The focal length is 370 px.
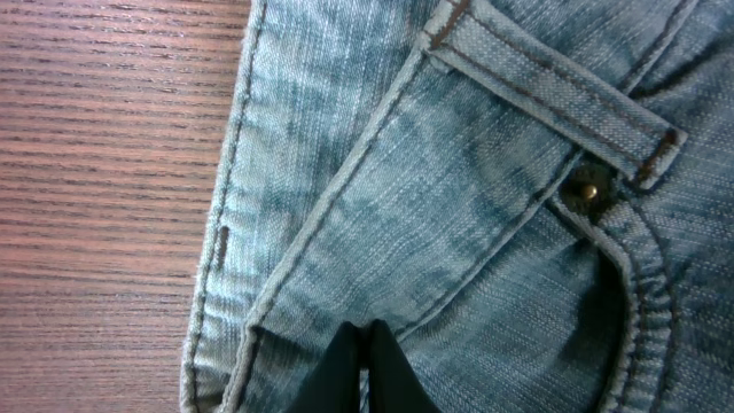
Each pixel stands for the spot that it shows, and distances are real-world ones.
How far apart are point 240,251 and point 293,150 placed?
0.027 meters

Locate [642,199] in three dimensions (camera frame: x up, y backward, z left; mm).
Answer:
(2, -78, -58)

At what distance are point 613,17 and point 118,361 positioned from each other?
14.7 cm

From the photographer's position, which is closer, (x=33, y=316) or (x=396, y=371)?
(x=396, y=371)

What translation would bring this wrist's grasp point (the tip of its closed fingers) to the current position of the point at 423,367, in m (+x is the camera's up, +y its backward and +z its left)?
(-0.008, -0.001, -0.016)

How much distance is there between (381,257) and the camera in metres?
0.083

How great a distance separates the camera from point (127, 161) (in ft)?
0.279

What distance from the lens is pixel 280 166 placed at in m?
0.079

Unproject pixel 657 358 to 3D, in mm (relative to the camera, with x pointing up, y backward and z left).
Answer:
(-37, -91, -72)

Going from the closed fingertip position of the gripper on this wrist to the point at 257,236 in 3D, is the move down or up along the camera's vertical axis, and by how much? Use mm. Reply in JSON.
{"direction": "up", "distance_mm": 27}

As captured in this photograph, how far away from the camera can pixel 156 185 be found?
87 mm

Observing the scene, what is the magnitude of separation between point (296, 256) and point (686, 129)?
85 millimetres

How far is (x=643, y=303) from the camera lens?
87 mm

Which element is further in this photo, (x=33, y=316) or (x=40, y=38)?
(x=33, y=316)

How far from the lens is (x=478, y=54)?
71 millimetres

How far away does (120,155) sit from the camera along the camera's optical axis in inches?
3.34

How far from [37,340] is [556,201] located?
13.8 cm

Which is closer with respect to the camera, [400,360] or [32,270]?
[400,360]

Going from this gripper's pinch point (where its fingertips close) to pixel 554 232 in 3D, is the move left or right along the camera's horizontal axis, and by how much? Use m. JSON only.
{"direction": "right", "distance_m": 0.043}

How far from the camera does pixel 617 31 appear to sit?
71mm

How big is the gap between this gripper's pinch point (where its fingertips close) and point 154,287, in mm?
56

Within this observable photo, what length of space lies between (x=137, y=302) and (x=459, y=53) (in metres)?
0.099

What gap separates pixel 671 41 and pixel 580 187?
3.2 centimetres

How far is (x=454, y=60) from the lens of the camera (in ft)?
0.234

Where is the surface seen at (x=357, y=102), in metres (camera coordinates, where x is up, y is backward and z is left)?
(0.021, -0.076, 0.002)
